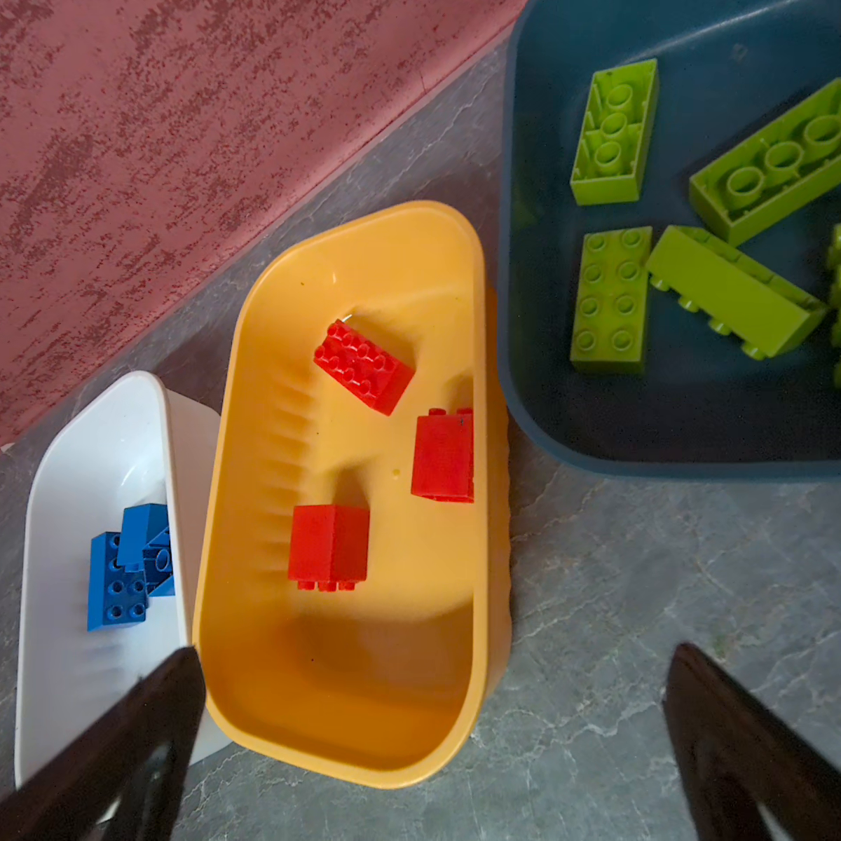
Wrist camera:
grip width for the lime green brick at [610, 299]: 3 cm
